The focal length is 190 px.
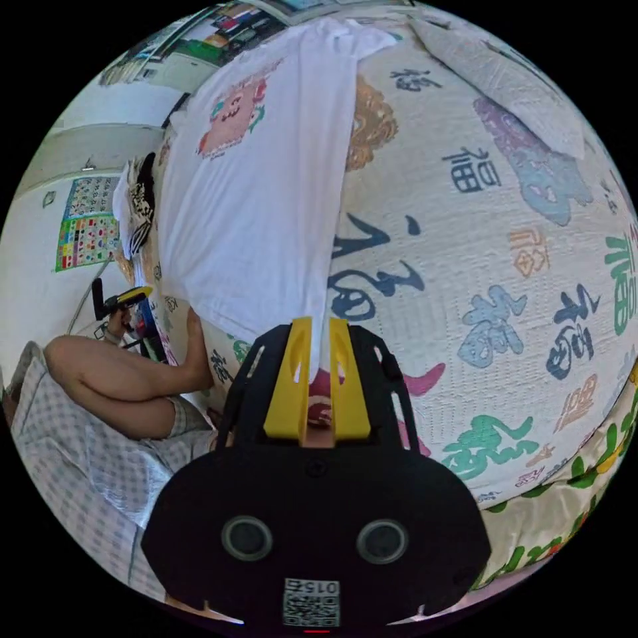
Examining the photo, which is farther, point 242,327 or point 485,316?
point 242,327

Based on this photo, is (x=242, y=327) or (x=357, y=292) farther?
(x=242, y=327)

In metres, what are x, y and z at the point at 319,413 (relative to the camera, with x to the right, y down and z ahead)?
(0.004, 0.134, 0.261)

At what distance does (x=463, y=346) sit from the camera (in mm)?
156

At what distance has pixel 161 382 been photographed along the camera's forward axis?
0.352m

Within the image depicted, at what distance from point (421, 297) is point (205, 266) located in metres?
0.356

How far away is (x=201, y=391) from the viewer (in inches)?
21.08

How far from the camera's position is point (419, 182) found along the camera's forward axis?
0.134 metres

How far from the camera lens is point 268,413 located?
6.4cm

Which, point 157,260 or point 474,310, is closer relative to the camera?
point 474,310

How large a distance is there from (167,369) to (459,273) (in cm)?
59.1

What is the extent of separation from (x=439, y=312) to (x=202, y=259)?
0.389 m

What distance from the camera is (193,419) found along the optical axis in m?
0.389

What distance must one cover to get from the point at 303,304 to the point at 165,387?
0.424 m

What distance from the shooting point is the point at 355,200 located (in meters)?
0.166

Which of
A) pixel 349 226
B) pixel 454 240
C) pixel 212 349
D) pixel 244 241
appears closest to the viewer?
pixel 454 240

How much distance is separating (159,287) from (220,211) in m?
0.442

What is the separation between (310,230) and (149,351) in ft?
4.246

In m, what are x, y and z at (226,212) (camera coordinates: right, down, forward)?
(-0.145, -0.177, 0.251)

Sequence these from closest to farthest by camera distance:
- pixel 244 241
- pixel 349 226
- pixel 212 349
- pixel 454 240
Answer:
pixel 454 240, pixel 349 226, pixel 244 241, pixel 212 349

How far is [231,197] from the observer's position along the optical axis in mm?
239

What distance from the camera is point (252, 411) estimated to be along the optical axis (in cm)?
6.4

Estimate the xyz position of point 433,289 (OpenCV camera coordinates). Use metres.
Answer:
(0.111, -0.032, 0.157)
